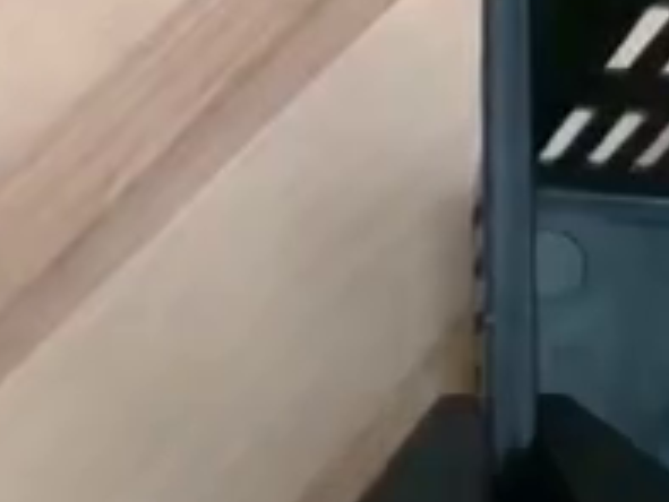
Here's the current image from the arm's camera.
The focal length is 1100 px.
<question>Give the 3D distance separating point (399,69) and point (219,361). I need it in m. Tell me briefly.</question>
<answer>roughly 0.048 m</answer>
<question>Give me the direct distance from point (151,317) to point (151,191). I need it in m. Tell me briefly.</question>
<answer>I'd say 0.017 m.</answer>
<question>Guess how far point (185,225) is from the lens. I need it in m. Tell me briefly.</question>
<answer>The camera is 0.146 m from point (185,225).</answer>
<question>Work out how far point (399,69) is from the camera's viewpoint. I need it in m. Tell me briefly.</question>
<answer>Point (399,69) sits about 0.155 m away.</answer>
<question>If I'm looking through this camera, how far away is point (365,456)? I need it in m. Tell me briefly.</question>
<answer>0.144 m from the camera.</answer>
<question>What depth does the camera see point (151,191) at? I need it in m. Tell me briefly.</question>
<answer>I'd estimate 0.146 m.</answer>
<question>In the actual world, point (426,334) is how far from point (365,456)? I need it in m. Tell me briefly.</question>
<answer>Just about 0.018 m.</answer>
